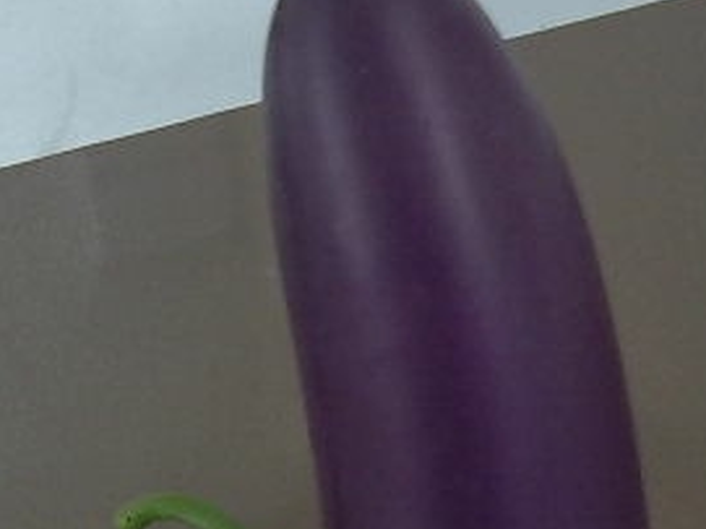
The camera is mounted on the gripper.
Q1. how far away is pixel (686, 84) from the camera in this shot
Report lengths in centimetres.
A1. 29.7

Q2. From where this photo was taken, how far away is pixel (676, 168)? Report lengths in centimetres.
A2. 29.3

Q3. Along the viewing direction, how far away is pixel (644, 319)? Report lengths in centimetres.
A3. 28.8

Q4. Let me know the depth of pixel (436, 350). Report lengths in centimetres.
A4. 12.0

Q5. Of pixel (207, 295) and pixel (652, 457), which sits deeper in the scene?
A5. pixel (207, 295)

